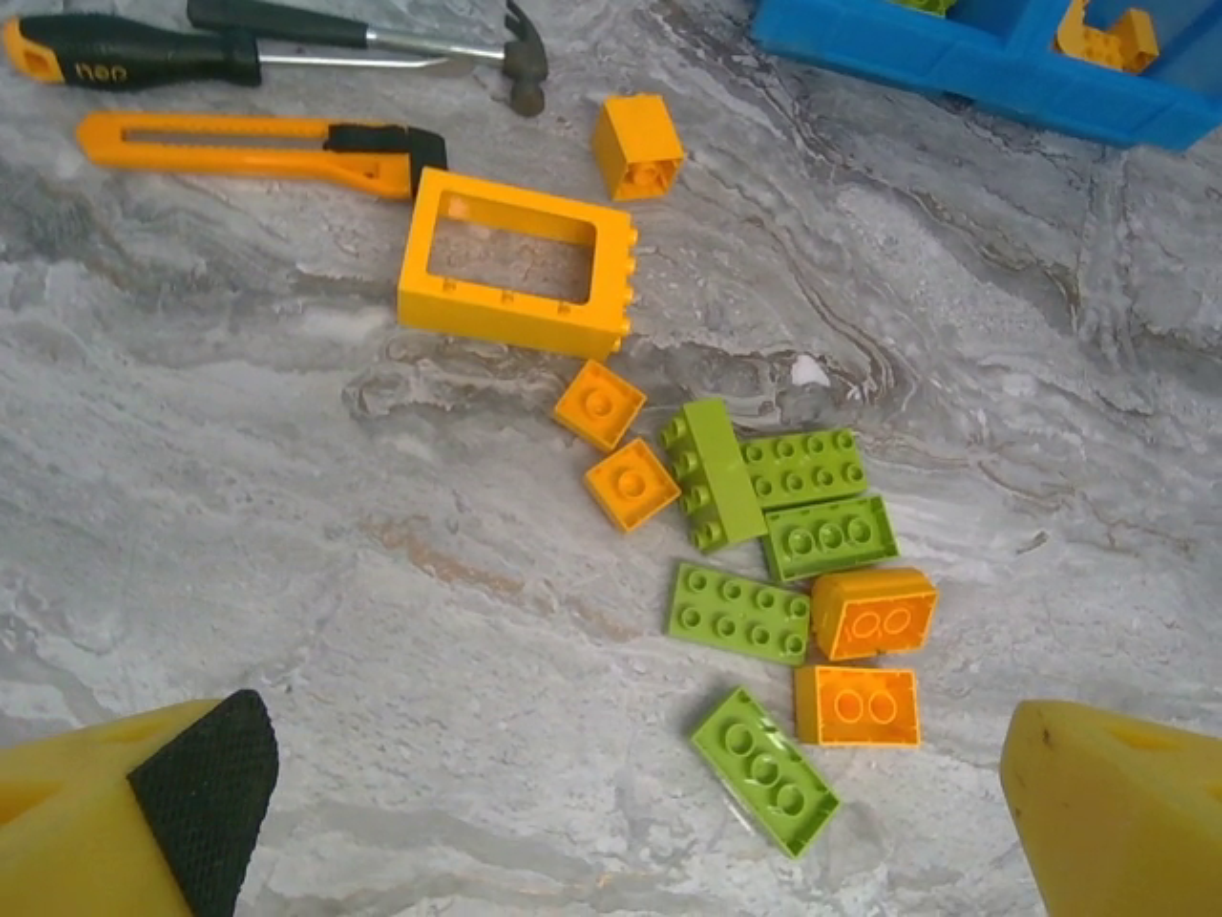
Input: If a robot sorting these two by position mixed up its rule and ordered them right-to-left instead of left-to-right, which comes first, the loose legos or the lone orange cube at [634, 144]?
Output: The loose legos.
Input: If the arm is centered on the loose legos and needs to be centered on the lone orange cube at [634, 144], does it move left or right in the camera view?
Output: Left.
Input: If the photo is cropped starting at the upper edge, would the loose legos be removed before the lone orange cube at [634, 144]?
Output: No.
